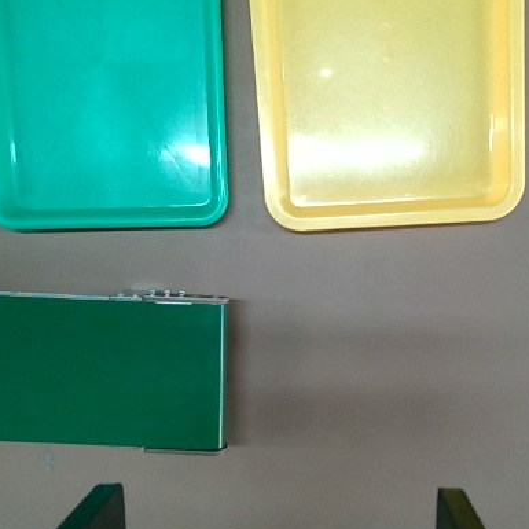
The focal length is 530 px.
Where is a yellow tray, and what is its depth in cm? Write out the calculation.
Pixel: (389, 204)
Opposite edges: (257, 104), (524, 100)
Size in pixels = sqrt((524 - 257)^2 + (104 - 100)^2) = 267 px
True size: about 26.8 cm
Distance = focal length * true size / size in pixels = 530 * 26.8 / 267 = 53.2 cm
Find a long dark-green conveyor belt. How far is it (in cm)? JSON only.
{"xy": [43, 366], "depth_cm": 52.2}
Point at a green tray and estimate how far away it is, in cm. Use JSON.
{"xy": [98, 209], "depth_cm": 56.5}
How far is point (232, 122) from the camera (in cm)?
55.4
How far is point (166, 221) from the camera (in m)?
0.549
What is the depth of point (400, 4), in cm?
53.5
